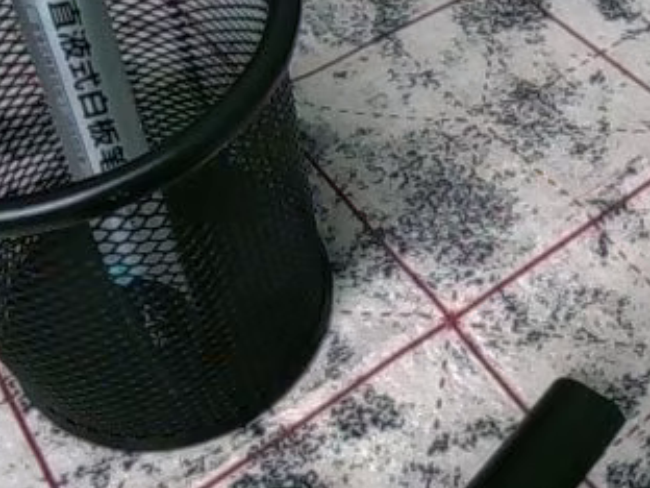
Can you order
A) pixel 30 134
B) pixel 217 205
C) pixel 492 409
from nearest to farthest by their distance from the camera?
pixel 217 205 → pixel 492 409 → pixel 30 134

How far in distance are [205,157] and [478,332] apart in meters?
0.10

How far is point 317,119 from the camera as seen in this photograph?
25.4 centimetres

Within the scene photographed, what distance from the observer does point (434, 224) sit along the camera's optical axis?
0.747 feet

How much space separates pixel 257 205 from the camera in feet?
0.50

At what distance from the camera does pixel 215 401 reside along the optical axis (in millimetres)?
188

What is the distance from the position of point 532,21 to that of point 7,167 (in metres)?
0.17

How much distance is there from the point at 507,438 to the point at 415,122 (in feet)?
0.34

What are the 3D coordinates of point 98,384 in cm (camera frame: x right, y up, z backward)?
(-4.5, -2.9, -17.2)

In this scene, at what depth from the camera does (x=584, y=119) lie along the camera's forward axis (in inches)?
9.56

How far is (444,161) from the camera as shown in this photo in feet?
0.79

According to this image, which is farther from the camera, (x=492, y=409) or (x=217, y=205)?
(x=492, y=409)

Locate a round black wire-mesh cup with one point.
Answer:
[163, 320]

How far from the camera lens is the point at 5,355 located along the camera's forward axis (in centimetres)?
17.0

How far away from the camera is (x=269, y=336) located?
185 millimetres

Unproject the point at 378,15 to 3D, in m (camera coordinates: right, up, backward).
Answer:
(0.018, 0.077, -0.278)

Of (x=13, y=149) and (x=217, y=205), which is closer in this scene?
(x=217, y=205)

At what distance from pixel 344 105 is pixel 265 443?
0.359ft
